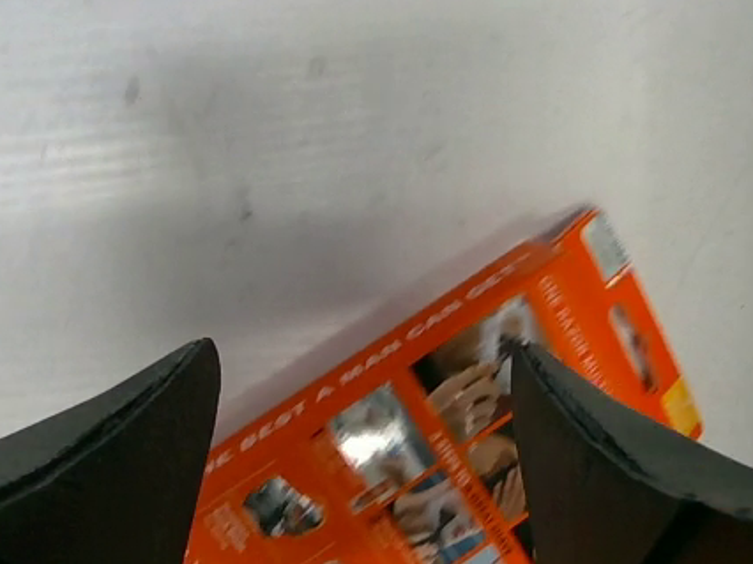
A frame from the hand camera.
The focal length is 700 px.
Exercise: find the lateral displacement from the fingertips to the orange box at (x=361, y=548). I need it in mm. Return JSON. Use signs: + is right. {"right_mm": -3}
